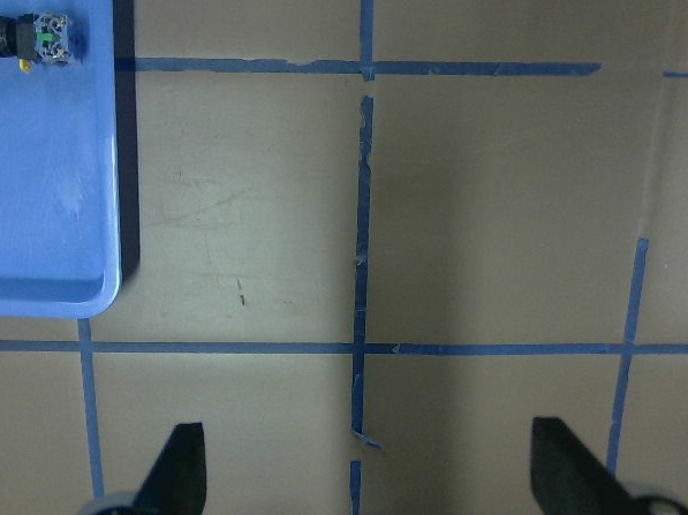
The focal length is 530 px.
Prompt: How far the fingers are from the tray @ (53,217)? Tell me briefly.
Response: Close to 14.8 inches.

